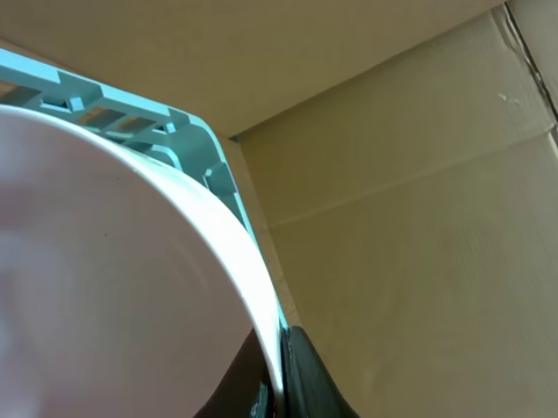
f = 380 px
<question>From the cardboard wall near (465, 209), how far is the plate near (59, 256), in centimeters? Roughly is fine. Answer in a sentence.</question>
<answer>distance from the cardboard wall near (465, 209) to the plate near (59, 256) is roughly 56 centimeters</answer>
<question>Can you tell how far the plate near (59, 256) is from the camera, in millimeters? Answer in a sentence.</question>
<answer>In camera coordinates, the plate near (59, 256) has a depth of 127 millimeters.</answer>
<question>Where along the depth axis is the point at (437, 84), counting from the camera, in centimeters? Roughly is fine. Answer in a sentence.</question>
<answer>In camera coordinates, the point at (437, 84) has a depth of 58 centimeters.</answer>
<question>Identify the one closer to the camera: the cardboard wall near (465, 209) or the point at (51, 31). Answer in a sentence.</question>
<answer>Looking at the cardboard wall near (465, 209) and the point at (51, 31), the camera sits closer to the point at (51, 31).</answer>
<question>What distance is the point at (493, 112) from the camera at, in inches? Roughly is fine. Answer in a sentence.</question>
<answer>Relative to the camera, the point at (493, 112) sits at a depth of 22 inches.</answer>
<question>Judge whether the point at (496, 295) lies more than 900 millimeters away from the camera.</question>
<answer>no</answer>
